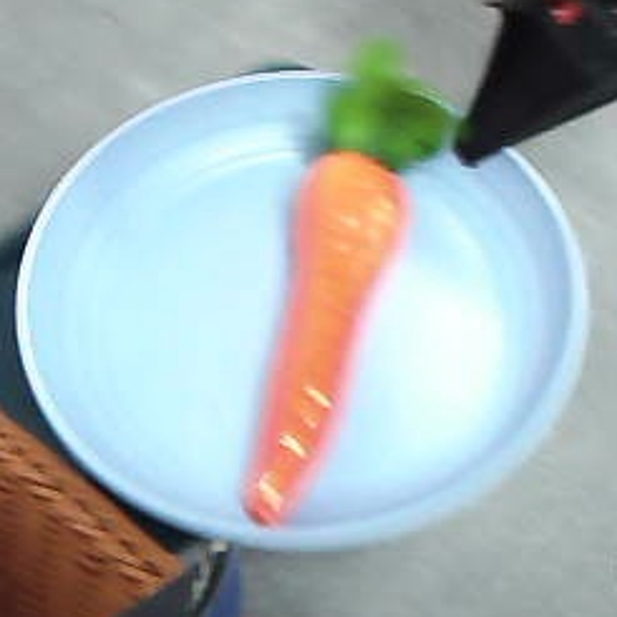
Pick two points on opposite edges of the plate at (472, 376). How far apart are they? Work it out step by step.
Real size: about 21.8 cm
Edges: (45, 207), (549, 430)
Size in pixels = sqrt((549 - 45)^2 + (430 - 207)^2) = 551 px
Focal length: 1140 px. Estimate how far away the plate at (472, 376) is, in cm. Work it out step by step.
Depth = focal length * real size / size in pixels = 1140 * 21.8 / 551 = 45.1 cm
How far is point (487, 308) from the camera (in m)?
0.486
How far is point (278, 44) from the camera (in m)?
0.606
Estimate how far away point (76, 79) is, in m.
0.576
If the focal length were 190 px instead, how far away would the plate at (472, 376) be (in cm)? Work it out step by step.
Depth = focal length * real size / size in pixels = 190 * 21.8 / 551 = 7.5 cm
